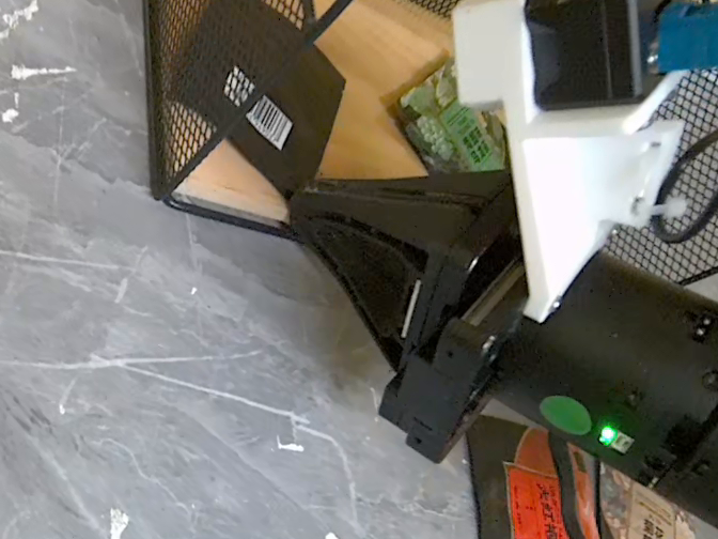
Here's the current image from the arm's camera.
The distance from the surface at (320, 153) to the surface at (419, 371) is 15 cm.
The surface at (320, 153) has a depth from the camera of 35 cm.
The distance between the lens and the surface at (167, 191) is 29 cm.
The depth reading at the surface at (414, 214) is 26 cm.
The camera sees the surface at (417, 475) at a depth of 34 cm.
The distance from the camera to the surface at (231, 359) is 29 cm.
